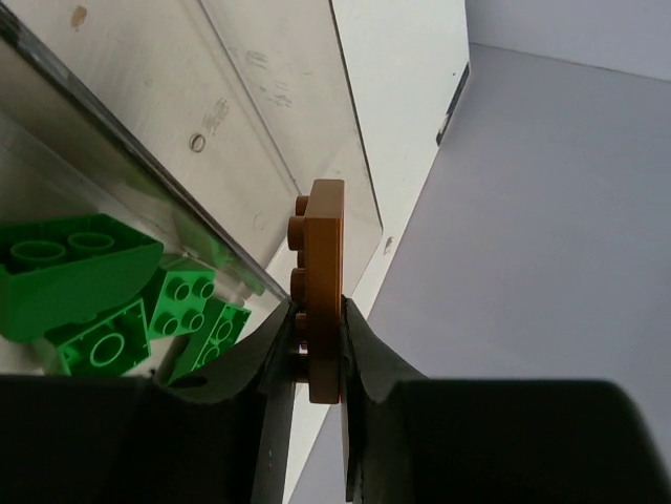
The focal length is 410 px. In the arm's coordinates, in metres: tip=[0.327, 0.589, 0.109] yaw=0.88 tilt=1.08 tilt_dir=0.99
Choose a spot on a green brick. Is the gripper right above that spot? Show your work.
Green brick: pixel (180, 288)
Spot straight below the gripper: (218, 259)
Offset right in the image ≈ -0.010 m
Offset up in the image ≈ -0.015 m
Image right, in the arm's axes = (cos(yaw), sin(yaw)) = (cos(0.88), sin(0.88)) = (0.637, 0.771)
Image up, in the arm's axes = (-sin(yaw), cos(yaw)) = (-0.771, 0.637)
Move = offset right · image right + offset up · image up = -0.010 · (0.637, 0.771) + (-0.015) · (-0.771, 0.637) = (0.005, -0.017) m
Goal = tip + move = (0.327, 0.589) + (0.005, -0.017) = (0.332, 0.572) m
Distance to move = √(0.005² + (-0.017)²) = 0.018 m
Lined up (within 0.02 m)? 0.018 < 0.02, so yes
